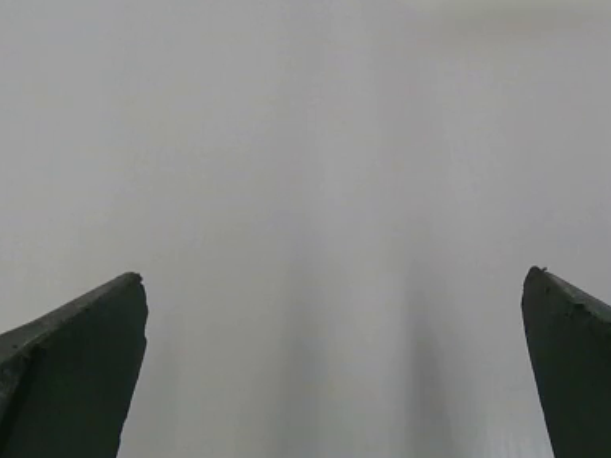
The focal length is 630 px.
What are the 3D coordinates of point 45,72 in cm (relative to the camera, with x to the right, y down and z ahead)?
(-13.1, -7.9, 32.1)

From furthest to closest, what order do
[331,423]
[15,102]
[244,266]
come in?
[15,102]
[244,266]
[331,423]

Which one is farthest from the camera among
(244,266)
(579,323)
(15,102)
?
(15,102)

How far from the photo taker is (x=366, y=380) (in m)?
0.24

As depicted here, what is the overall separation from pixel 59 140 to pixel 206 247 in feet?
0.31

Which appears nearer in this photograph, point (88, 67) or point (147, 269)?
point (147, 269)

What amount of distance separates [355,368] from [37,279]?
0.14 meters

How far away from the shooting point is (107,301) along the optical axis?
0.414ft

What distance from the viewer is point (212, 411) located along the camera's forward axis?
243mm

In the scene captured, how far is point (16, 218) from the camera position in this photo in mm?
289

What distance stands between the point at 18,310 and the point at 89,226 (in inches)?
1.77

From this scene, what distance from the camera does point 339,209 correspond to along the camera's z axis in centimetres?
26.9

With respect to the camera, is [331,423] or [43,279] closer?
[331,423]

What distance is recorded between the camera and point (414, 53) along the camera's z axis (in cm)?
29.8

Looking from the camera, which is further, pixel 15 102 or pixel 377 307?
pixel 15 102

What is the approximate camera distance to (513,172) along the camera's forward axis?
10.48 inches

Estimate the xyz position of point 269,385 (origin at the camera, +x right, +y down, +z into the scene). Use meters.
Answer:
(-0.013, 0.060, 0.244)

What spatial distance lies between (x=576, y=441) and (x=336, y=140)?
19.1 centimetres

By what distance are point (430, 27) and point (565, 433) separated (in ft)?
0.76

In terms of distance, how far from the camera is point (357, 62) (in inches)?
11.78

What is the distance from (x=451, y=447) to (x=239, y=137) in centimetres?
16.1

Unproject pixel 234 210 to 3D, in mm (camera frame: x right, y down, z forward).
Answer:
(-30, -8, 276)

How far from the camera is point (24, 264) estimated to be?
279 mm
